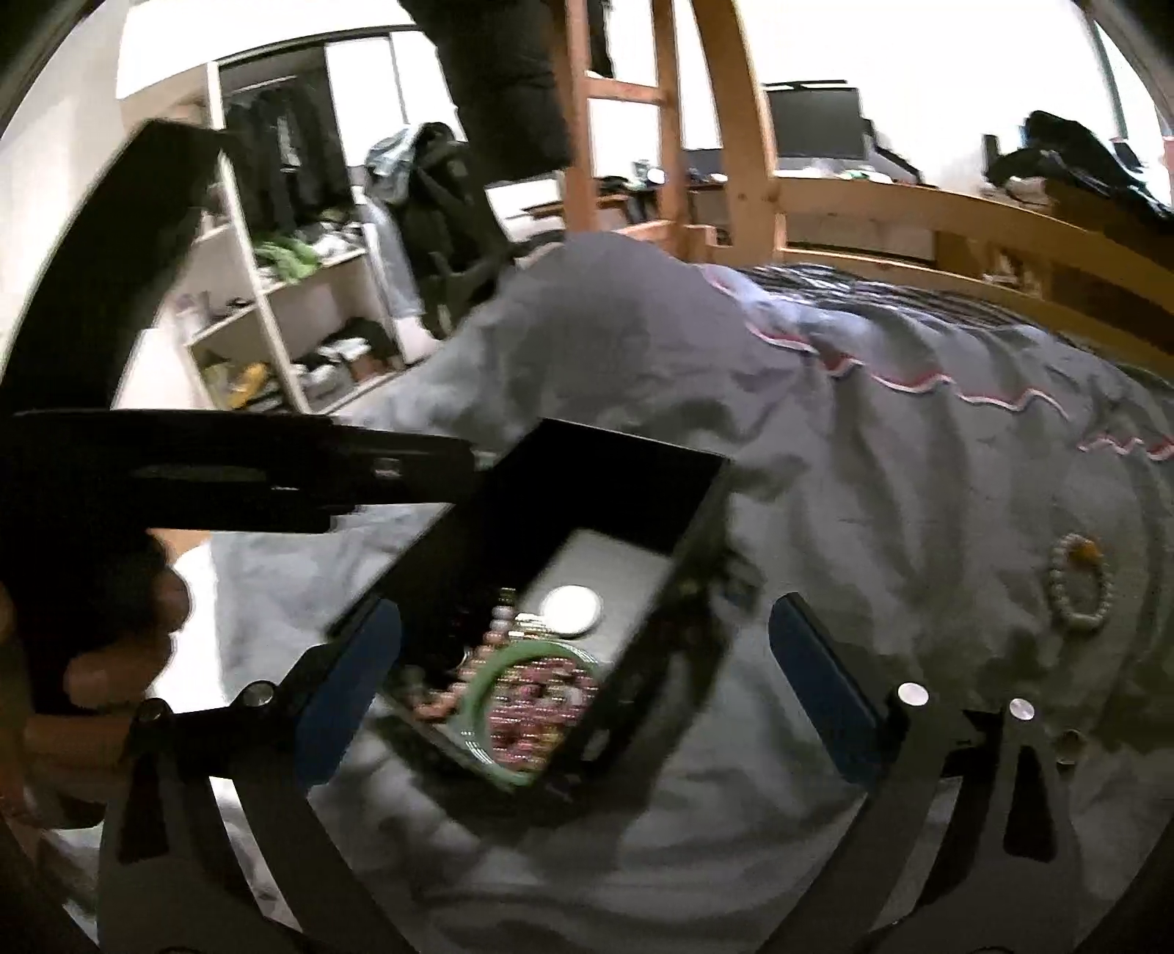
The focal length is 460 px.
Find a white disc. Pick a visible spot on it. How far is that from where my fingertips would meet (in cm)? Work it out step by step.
Where the fingertips would meet: pixel (591, 599), depth ≈ 12.9 cm
White disc: pixel (569, 610), depth ≈ 23.1 cm
Ahead = object depth - fingertip depth = 23.1 - 12.9 = 10.2 cm
Right of the fingertips ≈ -1.1 cm
Down from the fingertips ≈ 3.5 cm
Distance = √(ahead² + right² + down²) = √(10.2² + (-1.1)² + 3.5²) = 10.8 cm
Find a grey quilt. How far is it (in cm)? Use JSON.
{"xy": [915, 459], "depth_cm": 23.6}
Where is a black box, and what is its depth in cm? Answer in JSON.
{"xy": [617, 514], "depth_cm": 26.5}
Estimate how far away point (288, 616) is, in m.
0.220
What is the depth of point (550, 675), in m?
0.201
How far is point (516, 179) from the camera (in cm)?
44.2
